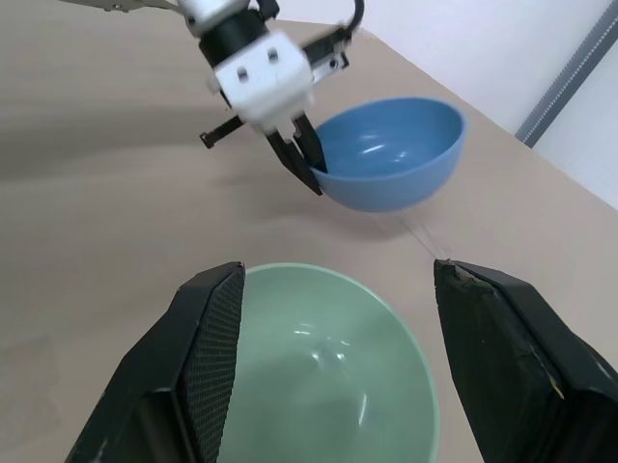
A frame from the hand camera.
Operator: nearer the camera? the surface at column 428, row 238 or the surface at column 354, row 303
Robot: the surface at column 354, row 303
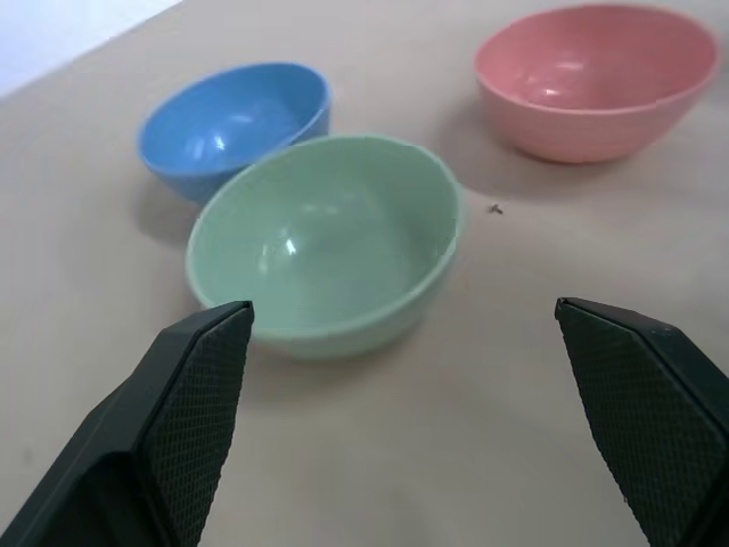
Operator: nearer the camera? the surface at column 98, row 26 or the surface at column 564, row 127
Robot: the surface at column 564, row 127
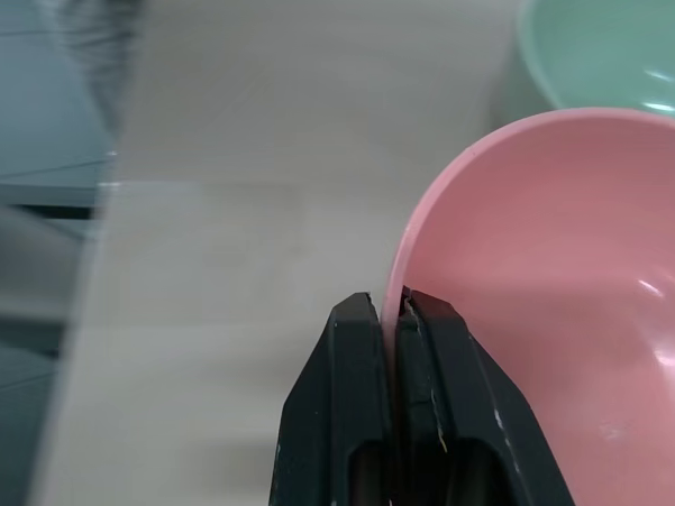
Operator: nearer the camera? the surface at column 376, row 318 or the surface at column 656, row 435
Robot: the surface at column 376, row 318
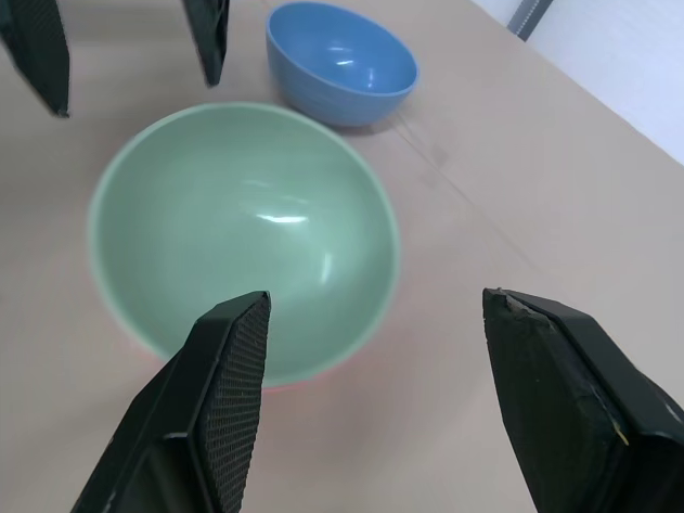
Operator: nearer the camera? the surface at column 366, row 85 or the surface at column 567, row 335
Robot: the surface at column 567, row 335
